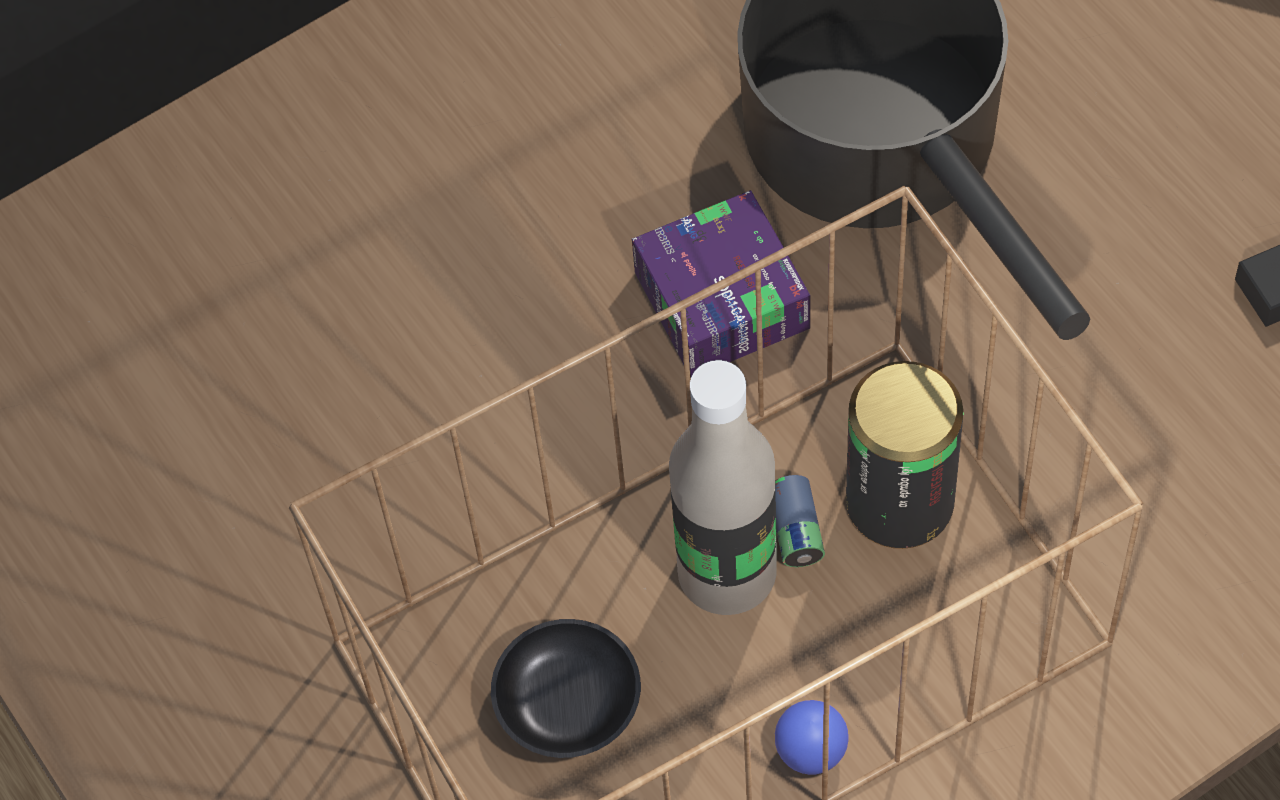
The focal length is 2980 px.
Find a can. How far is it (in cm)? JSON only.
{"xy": [903, 453], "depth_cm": 170.3}
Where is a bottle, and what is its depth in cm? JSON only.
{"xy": [723, 497], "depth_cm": 166.5}
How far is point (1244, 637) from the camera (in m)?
1.770
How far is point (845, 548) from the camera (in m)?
1.811
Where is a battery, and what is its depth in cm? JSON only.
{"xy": [797, 522], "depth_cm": 179.2}
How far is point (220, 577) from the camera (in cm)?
182.1
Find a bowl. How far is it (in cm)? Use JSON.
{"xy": [565, 688], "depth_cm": 177.0}
